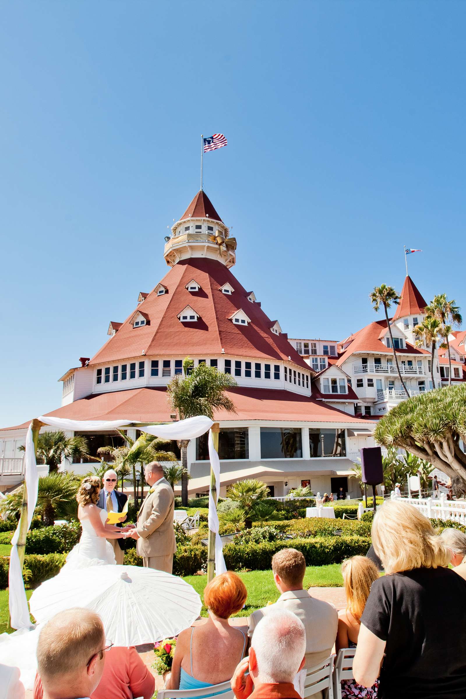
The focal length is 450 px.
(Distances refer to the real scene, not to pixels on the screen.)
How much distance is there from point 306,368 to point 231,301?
10220 millimetres

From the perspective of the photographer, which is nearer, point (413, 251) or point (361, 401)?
point (361, 401)

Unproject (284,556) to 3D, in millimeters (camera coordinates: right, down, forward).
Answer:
(459, 1848, 4059)

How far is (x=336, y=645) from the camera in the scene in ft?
13.5

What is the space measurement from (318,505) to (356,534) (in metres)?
7.74

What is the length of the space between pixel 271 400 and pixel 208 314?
1069 cm

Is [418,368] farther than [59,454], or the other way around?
[418,368]

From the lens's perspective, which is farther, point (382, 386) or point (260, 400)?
point (382, 386)

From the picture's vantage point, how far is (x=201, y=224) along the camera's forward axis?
53.4 metres

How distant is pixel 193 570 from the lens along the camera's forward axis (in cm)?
1159

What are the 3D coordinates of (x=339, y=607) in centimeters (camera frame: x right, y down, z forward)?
(196, 475, 838)

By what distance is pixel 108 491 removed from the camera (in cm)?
848

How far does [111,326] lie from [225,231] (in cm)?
1891

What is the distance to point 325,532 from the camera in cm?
1441

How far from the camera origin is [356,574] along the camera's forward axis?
3.94 meters

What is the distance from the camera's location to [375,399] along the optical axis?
49.7m

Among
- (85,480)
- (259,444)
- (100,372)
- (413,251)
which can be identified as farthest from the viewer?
(413,251)

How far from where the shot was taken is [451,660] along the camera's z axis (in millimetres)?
2803

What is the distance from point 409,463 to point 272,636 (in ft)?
95.7

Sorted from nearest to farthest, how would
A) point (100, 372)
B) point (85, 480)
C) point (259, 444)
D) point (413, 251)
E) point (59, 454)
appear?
1. point (85, 480)
2. point (59, 454)
3. point (259, 444)
4. point (100, 372)
5. point (413, 251)

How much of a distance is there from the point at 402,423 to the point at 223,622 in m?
17.4

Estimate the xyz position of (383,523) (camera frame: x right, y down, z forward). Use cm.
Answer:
(106, 123, 322)

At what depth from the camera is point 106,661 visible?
3.53 metres
